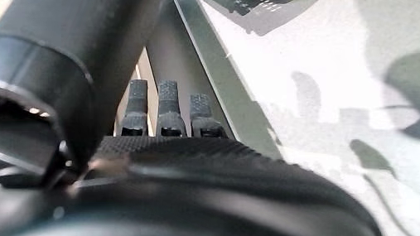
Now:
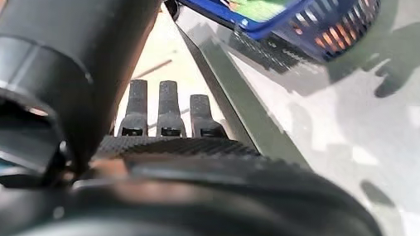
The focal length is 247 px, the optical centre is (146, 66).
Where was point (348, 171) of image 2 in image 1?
[291, 105]
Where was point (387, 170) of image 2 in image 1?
[327, 101]
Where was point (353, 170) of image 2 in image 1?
[295, 103]
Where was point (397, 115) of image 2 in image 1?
[344, 48]
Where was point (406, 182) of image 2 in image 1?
[343, 112]
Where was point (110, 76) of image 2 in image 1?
on the gripper
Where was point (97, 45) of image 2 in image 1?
on the gripper
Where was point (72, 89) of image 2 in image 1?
on the gripper
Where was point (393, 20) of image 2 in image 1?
out of view
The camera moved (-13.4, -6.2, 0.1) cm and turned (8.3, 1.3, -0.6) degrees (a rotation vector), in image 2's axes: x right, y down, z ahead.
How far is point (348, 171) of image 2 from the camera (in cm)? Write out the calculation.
Same point in image 1: (291, 105)
Lens distortion: small
Without the rotation = (291, 105) rotated by (-8.3, -1.3, 0.6) degrees = (288, 144)
Parallax in x = 288 − 348 = -60 px
Pixels from centre = 288 − 146 = 142 px
Depth = (focal length × move right − pixels from centre × move ahead) / parallax = (247 × (-13.4) − 142 × 0.1) / (-60) = (-3309.8 − 14.2) / (-60) = -3324 / (-60) = 55.4 cm
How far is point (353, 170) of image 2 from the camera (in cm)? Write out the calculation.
Same point in image 1: (295, 103)
Lens distortion: small
Without the rotation = (295, 103) rotated by (-8.3, -1.3, 0.6) degrees = (292, 141)
Parallax in x = 292 − 353 = -61 px
Pixels from centre = 292 − 146 = 146 px
Depth = (focal length × move right − pixels from centre × move ahead) / parallax = (247 × (-13.4) − 146 × 0.1) / (-61) = (-3309.8 − 14.6) / (-61) = -3324.4 / (-61) = 54.5 cm
